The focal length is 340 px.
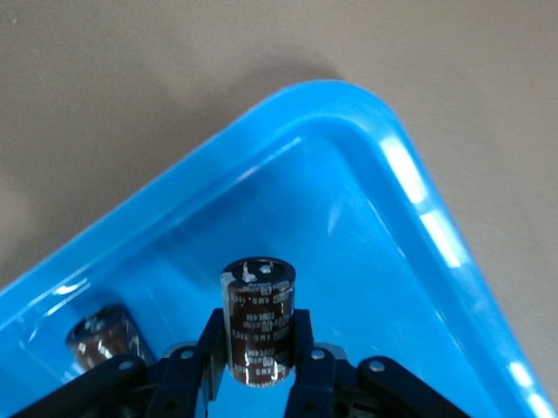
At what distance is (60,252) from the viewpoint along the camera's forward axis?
143 mm

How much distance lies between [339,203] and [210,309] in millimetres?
93

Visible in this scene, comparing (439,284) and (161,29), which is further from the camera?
(439,284)

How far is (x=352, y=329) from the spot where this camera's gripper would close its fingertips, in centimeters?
5.9

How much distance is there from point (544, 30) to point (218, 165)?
149 millimetres

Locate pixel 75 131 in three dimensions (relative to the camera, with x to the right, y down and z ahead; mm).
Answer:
(-98, -38, 158)

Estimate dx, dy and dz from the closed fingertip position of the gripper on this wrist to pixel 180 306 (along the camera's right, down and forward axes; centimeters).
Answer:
(-4.7, -0.9, 2.4)

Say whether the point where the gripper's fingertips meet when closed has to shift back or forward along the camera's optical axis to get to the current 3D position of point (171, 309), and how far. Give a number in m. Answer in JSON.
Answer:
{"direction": "forward", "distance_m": 0.025}

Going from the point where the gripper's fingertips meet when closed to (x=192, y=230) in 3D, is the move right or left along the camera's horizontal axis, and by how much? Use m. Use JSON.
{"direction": "left", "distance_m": 0.035}

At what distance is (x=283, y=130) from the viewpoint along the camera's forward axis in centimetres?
12.5

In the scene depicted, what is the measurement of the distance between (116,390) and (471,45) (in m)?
0.187

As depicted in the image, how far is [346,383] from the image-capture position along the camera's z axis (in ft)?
0.358

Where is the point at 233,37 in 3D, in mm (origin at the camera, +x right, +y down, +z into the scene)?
(-21, -75, 144)

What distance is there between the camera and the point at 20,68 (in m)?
0.149

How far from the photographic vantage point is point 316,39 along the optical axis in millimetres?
144

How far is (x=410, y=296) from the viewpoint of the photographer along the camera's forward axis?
18.5cm

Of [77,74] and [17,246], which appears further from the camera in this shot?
[17,246]

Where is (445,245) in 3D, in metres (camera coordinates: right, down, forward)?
(0.070, 0.014, 0.144)

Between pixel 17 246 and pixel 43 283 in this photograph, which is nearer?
pixel 43 283

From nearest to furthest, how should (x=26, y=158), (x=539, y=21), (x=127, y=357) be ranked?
(x=127, y=357)
(x=539, y=21)
(x=26, y=158)

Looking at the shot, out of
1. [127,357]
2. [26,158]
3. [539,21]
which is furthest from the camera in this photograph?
[26,158]

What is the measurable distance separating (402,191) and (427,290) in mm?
74

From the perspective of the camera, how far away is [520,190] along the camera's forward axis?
0.168 m

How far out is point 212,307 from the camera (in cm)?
18.9

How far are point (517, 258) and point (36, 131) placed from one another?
0.253 meters

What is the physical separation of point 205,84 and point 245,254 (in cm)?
8.5

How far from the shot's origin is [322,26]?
14.2 cm
